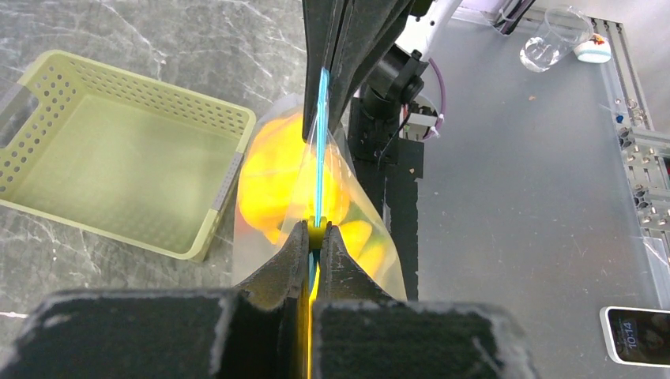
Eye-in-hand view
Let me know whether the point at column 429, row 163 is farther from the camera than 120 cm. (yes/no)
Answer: no
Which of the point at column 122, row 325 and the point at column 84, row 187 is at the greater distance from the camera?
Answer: the point at column 84, row 187
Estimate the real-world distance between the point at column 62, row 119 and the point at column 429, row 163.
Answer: 55.5 cm
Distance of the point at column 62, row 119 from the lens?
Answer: 48.8 cm
